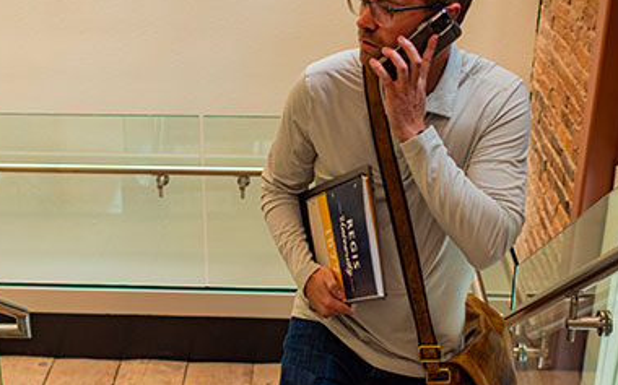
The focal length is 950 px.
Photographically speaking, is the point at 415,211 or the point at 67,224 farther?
the point at 67,224

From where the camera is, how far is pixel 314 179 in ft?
7.86

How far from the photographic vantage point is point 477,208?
6.30 ft

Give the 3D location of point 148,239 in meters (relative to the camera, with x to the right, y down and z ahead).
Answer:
(-0.80, 0.23, 4.67)

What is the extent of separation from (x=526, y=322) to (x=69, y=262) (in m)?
2.65

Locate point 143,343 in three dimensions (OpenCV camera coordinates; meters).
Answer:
(-0.85, 0.78, 4.85)

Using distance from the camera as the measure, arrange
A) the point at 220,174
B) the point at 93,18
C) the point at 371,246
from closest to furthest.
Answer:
1. the point at 371,246
2. the point at 220,174
3. the point at 93,18

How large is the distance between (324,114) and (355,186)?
0.18m

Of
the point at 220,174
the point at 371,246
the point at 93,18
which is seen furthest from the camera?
the point at 93,18

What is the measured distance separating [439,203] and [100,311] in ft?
10.7

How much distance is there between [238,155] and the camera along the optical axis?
458 centimetres

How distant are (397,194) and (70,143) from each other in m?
2.95

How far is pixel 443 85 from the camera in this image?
2.02 m

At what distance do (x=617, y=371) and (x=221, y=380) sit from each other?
8.67ft

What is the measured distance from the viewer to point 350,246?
213cm

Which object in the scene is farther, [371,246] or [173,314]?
[173,314]

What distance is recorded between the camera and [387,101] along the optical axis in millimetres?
1931

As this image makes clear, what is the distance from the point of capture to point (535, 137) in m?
5.10

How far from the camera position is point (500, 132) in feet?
6.57

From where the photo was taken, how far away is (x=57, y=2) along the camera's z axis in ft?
17.5

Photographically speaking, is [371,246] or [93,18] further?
[93,18]

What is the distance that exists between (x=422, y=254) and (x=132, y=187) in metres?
2.70

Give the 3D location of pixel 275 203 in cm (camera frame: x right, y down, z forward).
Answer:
(-8, 3, 230)
